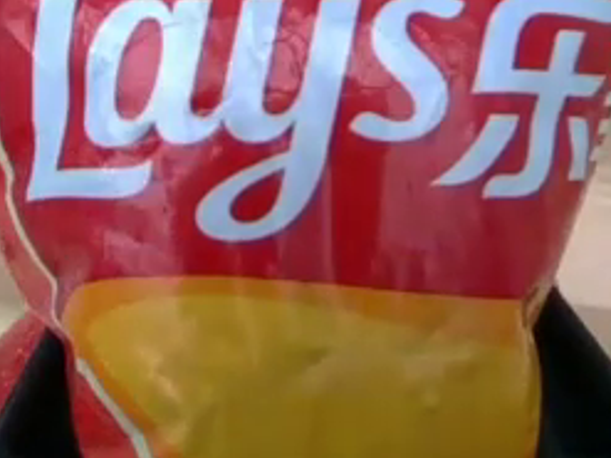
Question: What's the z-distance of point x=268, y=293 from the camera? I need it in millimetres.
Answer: 66 millimetres

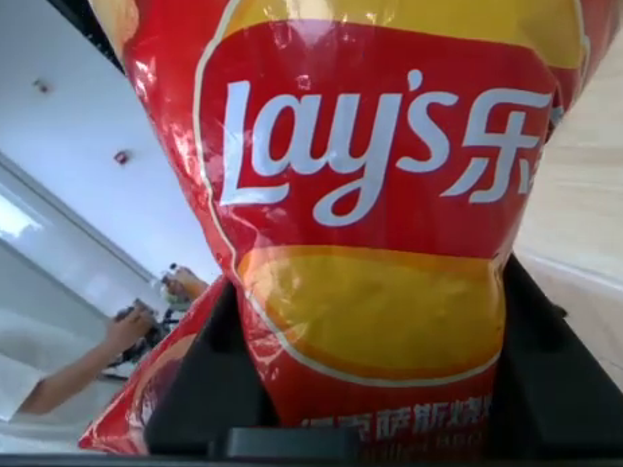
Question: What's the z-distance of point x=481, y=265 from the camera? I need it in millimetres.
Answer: 69 millimetres

